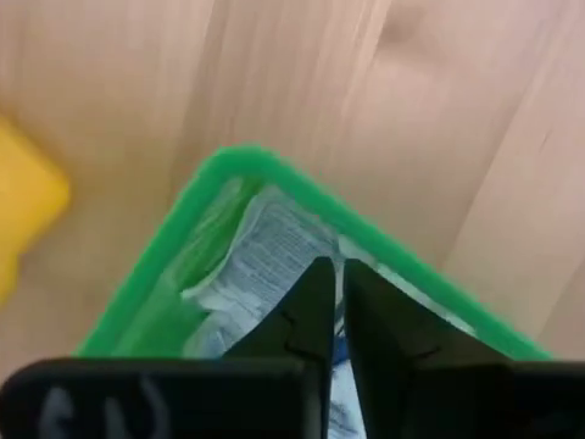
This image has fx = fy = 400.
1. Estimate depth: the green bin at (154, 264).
12.4 cm, roughly.
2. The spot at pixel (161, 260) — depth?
12.4 cm.
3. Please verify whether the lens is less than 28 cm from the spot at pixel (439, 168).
Yep.
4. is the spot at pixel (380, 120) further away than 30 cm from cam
Nope.
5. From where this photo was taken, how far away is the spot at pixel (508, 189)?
12.8 cm, roughly.
